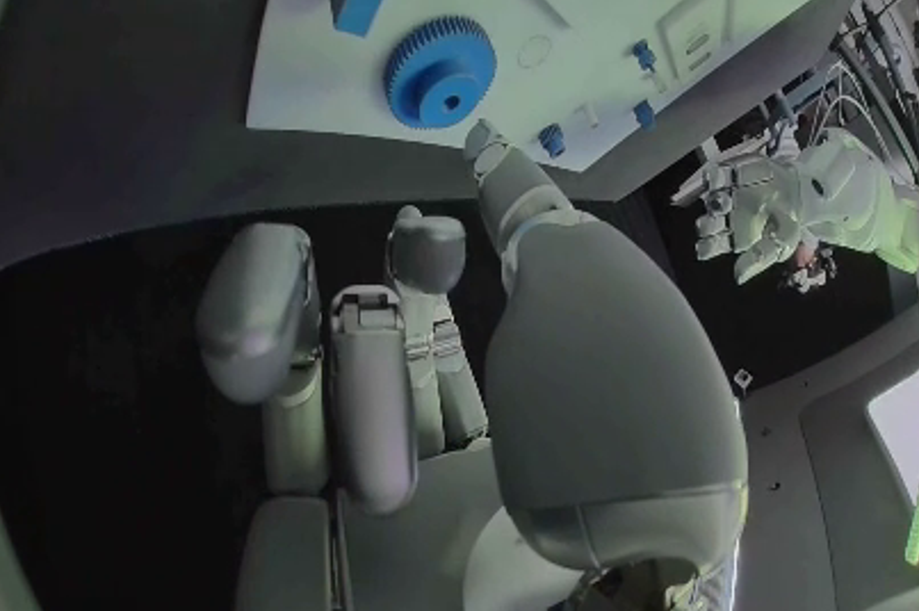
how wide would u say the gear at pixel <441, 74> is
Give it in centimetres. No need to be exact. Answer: 6 cm
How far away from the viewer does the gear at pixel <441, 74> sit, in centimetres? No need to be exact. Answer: 13 cm
